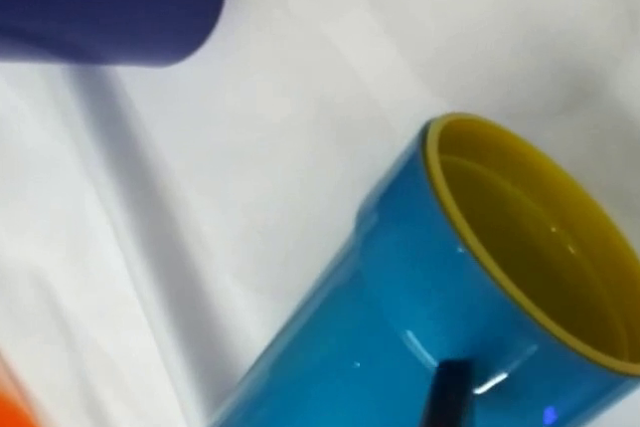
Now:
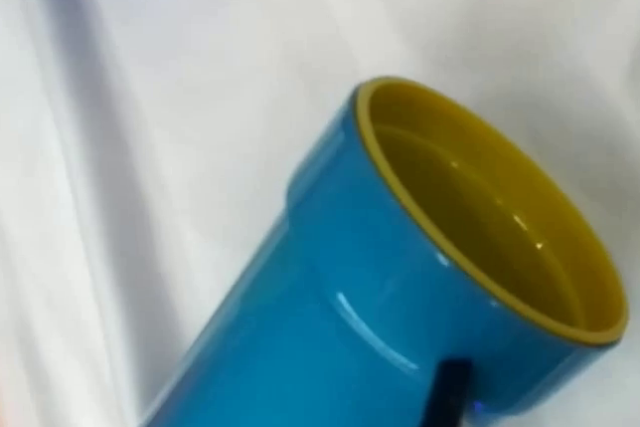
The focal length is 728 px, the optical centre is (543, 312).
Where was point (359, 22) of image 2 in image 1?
[379, 70]
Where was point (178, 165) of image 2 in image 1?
[220, 225]
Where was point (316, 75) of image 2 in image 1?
[344, 125]
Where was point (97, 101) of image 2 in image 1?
[134, 172]
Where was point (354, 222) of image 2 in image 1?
[429, 284]
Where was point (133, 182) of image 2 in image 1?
[179, 246]
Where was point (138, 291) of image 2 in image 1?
[197, 348]
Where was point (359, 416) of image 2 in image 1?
out of view
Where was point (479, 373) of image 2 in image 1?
moved
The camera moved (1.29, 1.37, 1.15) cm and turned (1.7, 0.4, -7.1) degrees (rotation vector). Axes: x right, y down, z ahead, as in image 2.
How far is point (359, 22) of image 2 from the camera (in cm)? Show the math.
Match in image 1: (379, 70)
Lens distortion: small
Corrected for the turn = (379, 70) rotated by (-1.7, -0.4, 7.1) degrees = (405, 75)
Shift in y = 75 − 22 = 53 px
Pixels from centre = 75 − 312 = -237 px
Depth = (focal length × move down − pixels from centre × move ahead) / shift = (728 × 1.37 − (-237) × 1.15) / 53 = (997.36 − (-272.55)) / 53 = 1269.91 / 53 = 24.0 cm
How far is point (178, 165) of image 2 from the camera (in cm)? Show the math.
Match in image 1: (220, 225)
Lens distortion: small
Corrected for the turn = (220, 225) rotated by (-1.7, -0.4, 7.1) degrees = (227, 207)
Shift in x = 227 − 178 = 49 px
Pixels from centre = 227 − 543 = -316 px
Depth = (focal length × move right − pixels from centre × move ahead) / shift = (728 × 1.29 − (-316) × 1.15) / 49 = (939.12 − (-363.4)) / 49 = 1302.52 / 49 = 26.6 cm
